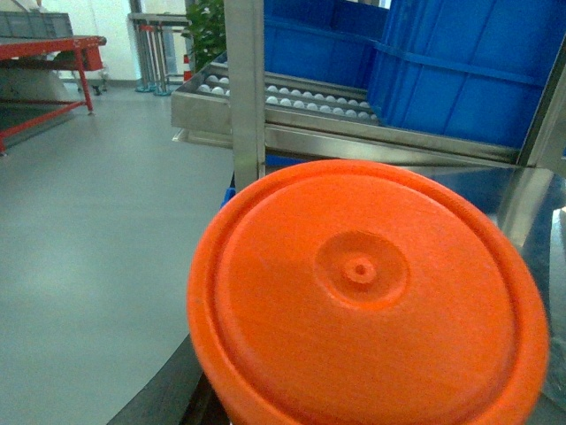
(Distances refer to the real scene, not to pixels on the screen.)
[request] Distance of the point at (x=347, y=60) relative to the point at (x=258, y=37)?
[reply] Around 64.2 cm.
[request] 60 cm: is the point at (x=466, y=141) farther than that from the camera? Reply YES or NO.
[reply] YES.
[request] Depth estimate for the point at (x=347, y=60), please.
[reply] Around 116.8 cm.
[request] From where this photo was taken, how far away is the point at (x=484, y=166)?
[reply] Around 76.5 cm.
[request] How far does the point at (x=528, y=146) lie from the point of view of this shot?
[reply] Around 75.3 cm.
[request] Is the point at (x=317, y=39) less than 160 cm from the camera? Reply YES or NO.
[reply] YES.
